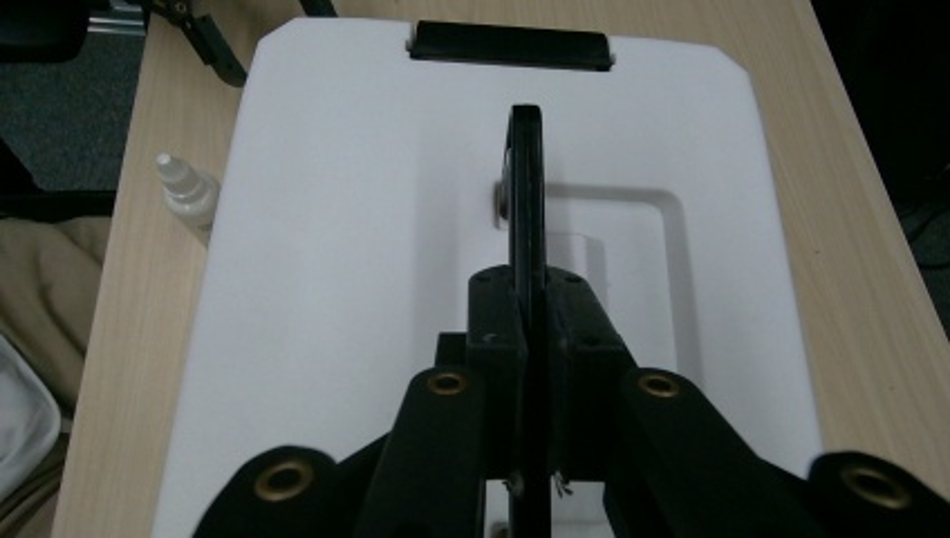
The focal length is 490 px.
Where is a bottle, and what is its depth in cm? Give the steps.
Pixel: (193, 189)
Opposite edges: (171, 212), (206, 174)
Apparent size = √((206 − 171)² + (212 − 174)²) = 52 px
Real size ≈ 2.9 cm
Distance = focal length × real size / apparent size = 490 × 2.9 / 52 = 27.3 cm
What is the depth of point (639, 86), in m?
0.15
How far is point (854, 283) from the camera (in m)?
0.38
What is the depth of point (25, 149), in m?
1.01
